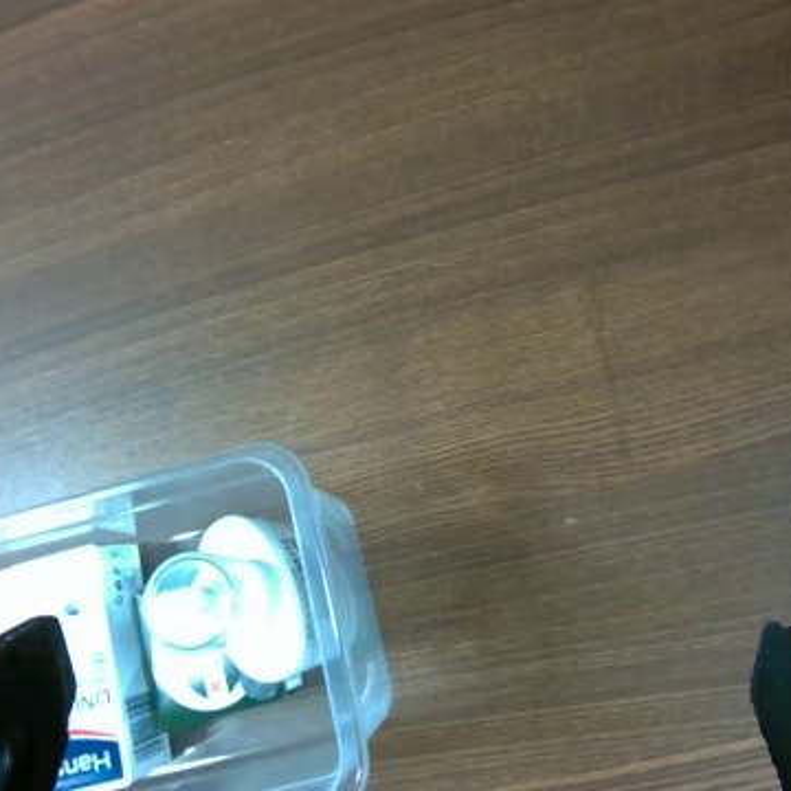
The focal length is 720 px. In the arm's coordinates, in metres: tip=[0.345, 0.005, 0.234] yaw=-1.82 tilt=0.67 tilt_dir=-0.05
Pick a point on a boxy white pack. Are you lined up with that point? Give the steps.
Boxy white pack: at (78, 585)
Going straight down, the gripper lands at: (515, 587)
Gap right in the image ≈ -0.197 m
Gap up in the image ≈ 0.000 m
Image right, in the arm's axes = (cos(yaw), sin(yaw)) = (cos(-1.82), sin(-1.82)) = (-0.247, -0.969)
Image up, in the arm's axes = (-sin(yaw), cos(yaw)) = (0.969, -0.247)
Move = gap right * image right + gap up * image up = -0.197 * (-0.247, -0.969) + 0.000 * (0.969, -0.247) = (0.049, 0.191) m
Target = tip + move = (0.345, 0.005) + (0.049, 0.191) = (0.394, 0.196) m
Distance to move = sqrt(0.049^2 + 0.191^2) = 0.197 m
Lined up (within 0.02 m)? 0.197 >= 0.02, so no
